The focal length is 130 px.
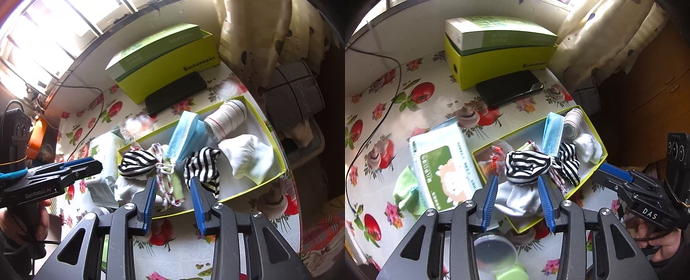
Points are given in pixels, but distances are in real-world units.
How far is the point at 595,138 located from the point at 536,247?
0.960 ft

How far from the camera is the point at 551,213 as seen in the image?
0.073 meters

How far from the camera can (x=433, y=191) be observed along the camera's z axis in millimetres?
137

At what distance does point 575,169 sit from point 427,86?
1.234ft

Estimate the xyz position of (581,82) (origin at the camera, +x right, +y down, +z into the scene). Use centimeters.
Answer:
(24.2, -23.1, 41.5)

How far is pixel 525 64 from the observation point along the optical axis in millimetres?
302

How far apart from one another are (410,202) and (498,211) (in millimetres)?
153

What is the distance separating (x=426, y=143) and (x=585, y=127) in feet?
1.149

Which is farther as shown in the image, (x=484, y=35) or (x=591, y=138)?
(x=591, y=138)

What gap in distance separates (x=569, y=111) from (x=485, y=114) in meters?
0.192

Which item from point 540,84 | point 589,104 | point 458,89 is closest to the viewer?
point 458,89

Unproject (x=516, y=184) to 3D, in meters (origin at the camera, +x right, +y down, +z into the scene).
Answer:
(-0.001, 0.054, 0.176)

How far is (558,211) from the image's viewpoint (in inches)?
2.86

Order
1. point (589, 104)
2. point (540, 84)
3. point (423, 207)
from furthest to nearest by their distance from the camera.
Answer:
point (589, 104) > point (540, 84) > point (423, 207)

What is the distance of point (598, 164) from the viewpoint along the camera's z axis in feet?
0.883

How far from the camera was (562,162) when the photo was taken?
0.813 ft

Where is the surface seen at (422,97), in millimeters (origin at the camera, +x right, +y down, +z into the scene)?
(-219, -108, 235)

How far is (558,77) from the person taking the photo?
0.402 meters

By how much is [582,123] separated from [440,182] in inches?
13.34

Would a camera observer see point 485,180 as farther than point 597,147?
No

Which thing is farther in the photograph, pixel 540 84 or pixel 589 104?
pixel 589 104

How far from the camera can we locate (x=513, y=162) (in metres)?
0.180

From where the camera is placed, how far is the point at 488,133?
0.829ft
